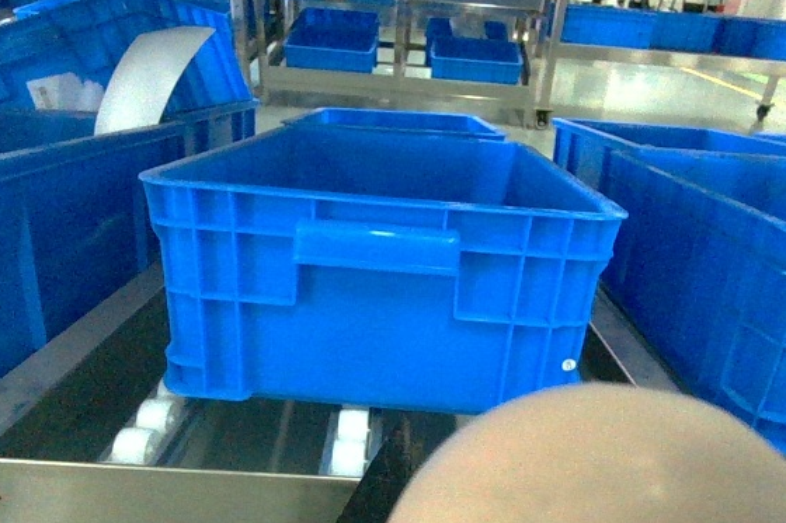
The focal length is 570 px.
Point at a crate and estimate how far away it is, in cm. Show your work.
Position in the image: (336, 275)
Opposite edges: (163, 256), (596, 281)
Apparent size = √((596 - 163)² + (281 - 256)²) = 434 px
True size ≈ 28.9 cm
Distance from the camera = focal length · true size / apparent size = 570 · 28.9 / 434 = 38.0 cm
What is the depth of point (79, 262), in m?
0.49
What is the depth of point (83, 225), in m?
0.50
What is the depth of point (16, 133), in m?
0.70
